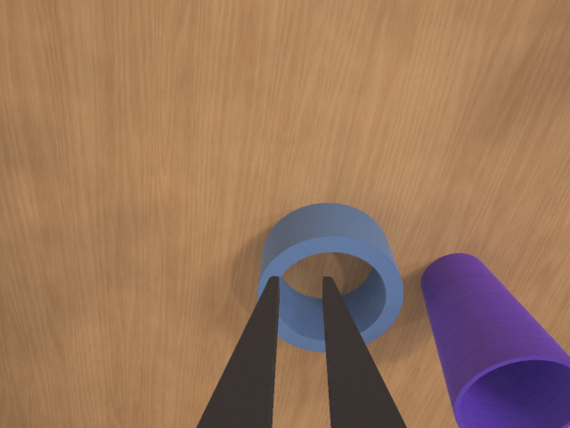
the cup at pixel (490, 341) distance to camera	24cm
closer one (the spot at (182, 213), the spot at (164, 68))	the spot at (164, 68)
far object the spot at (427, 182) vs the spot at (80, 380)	the spot at (80, 380)
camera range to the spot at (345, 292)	35cm
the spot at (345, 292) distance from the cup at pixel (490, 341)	13cm
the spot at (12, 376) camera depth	40cm
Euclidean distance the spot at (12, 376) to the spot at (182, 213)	25cm
